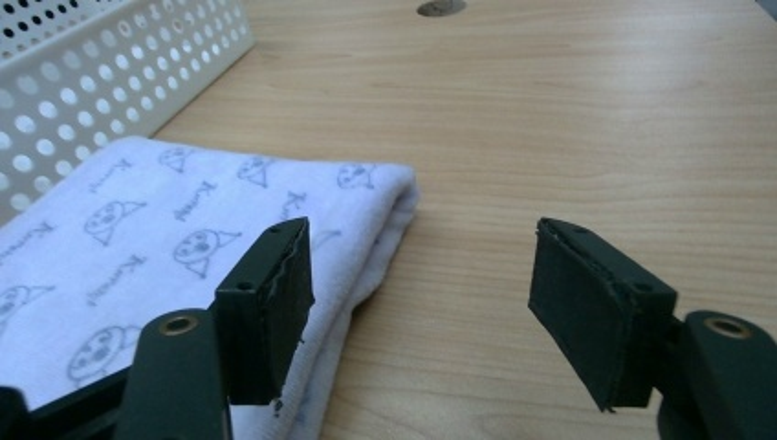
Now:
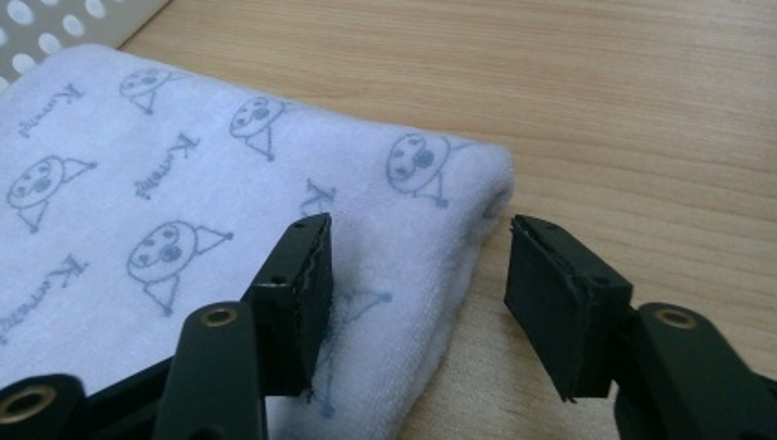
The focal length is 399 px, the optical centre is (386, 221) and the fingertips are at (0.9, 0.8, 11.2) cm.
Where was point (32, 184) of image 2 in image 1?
[101, 219]
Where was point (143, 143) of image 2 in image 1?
[178, 189]
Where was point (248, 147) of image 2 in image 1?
[250, 182]
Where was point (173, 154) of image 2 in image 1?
[199, 194]
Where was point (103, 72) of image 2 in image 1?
[145, 151]
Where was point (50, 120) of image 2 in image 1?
[110, 181]
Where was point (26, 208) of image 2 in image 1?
[98, 233]
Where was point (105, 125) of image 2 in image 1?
[150, 181]
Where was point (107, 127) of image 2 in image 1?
[152, 182]
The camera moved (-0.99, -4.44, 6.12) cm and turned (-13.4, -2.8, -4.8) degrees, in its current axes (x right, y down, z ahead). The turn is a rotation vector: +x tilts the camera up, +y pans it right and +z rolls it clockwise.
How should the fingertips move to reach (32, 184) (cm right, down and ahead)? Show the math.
Same point in image 1: (101, 219)
Lens distortion: small
With the camera's turn undone = (101, 219) rotated by (13.4, 2.8, 4.8) degrees = (125, 102)
Shift in x = 125 - 32 = 93 px
Pixels from centre = 125 - 386 = -261 px
Depth = (focal length * move right - pixels from centre * move ahead) / shift = (399 * (-0.99) - (-261) * 6.12) / 93 = (-395.01 - (-1597.32)) / 93 = 1202.31 / 93 = 12.9 cm
Right of the camera: about -11.6 cm
Down from the camera: about -1.2 cm
From the fingertips = (right, down, depth) - fingertips = (-11.6, -1.2, 12.9) - (0.9, 0.8, 11.2) = (-12.5, -2.0, 1.7) cm
Between the fingers? no
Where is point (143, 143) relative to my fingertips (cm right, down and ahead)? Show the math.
Same point in image 1: (178, 189)
Lens distortion: small
With the camera's turn undone = (178, 189) rotated by (13.4, 2.8, 4.8) degrees = (200, 76)
Shift in y = 76 - 143 = -67 px
Pixels from centre = 76 - 221 = -145 px
Depth = (focal length * move down - pixels from centre * move ahead) / shift = (399 * (-4.44) - (-145) * 6.12) / (-67) = (-1771.56 - (-887.4)) / (-67) = -884.16 / (-67) = 13.2 cm
Right of the camera = (x - centre x) * depth / focal length = (143 - 386) * 13.2 / 399 = -8.0 cm
Down from the camera = (y - centre y) * depth / focal length = (143 - 221) * 13.2 / 399 = -2.6 cm
From the fingertips = (right, down, depth) - fingertips = (-8.0, -2.6, 13.2) - (0.9, 0.8, 11.2) = (-8.9, -3.4, 2.0) cm
Between the fingers? no
